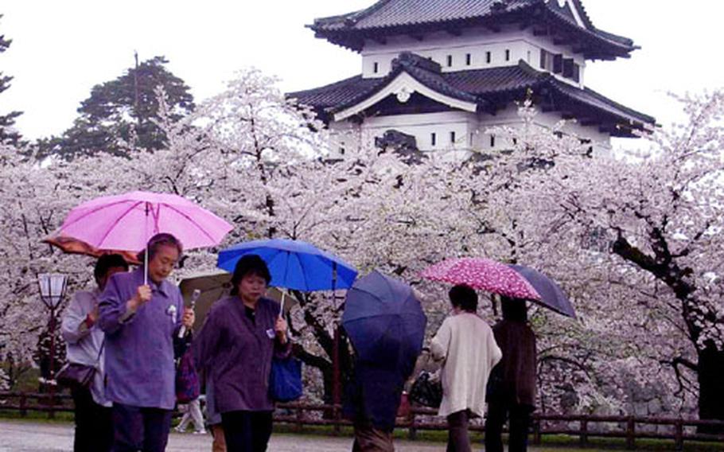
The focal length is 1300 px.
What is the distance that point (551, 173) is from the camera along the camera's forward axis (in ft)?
63.6

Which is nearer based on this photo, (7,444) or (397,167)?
(7,444)

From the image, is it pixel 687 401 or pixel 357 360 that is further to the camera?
pixel 687 401

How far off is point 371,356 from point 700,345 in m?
11.1

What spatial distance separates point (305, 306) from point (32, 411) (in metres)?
5.95

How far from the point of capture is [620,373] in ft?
76.0

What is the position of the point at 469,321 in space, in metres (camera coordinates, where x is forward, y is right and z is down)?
(9.40, 0.77, 0.69)

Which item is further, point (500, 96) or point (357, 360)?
point (500, 96)

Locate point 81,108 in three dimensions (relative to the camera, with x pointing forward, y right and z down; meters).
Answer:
(57.00, -12.29, -5.14)

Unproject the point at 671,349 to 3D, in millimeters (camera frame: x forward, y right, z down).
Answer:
(20297, 4825, 1931)

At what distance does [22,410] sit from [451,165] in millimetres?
8866

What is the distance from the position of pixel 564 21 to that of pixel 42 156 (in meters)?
20.6

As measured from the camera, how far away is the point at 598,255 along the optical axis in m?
19.6

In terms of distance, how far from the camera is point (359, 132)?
115 feet

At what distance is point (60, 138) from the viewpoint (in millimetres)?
53688

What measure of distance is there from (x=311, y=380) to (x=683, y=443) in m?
9.10

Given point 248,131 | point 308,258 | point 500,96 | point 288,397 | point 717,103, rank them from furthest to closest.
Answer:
point 500,96 > point 248,131 > point 717,103 > point 308,258 > point 288,397

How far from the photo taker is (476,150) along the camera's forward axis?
34.8 metres

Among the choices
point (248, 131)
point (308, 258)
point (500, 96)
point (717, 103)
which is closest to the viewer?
point (308, 258)

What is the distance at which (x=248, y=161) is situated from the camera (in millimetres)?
22562

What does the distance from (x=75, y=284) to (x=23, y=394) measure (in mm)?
2146

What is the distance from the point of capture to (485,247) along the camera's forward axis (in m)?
21.0

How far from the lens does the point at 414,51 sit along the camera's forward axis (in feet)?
136
